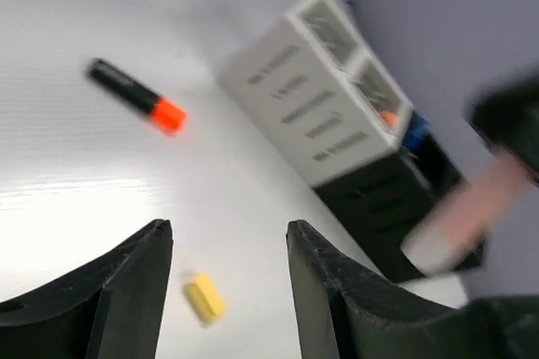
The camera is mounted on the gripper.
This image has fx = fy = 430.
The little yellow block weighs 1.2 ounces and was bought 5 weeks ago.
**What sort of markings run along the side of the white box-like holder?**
Short dark lines or slots

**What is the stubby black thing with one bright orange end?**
It looks like a marker or highlighter pen.

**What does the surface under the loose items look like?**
It is a smooth, pale surface with a slight shine.

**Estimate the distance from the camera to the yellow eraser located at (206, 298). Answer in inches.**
Roughly 15.1 inches.

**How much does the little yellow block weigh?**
1.2 ounces

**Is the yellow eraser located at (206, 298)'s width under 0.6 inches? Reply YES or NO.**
NO.

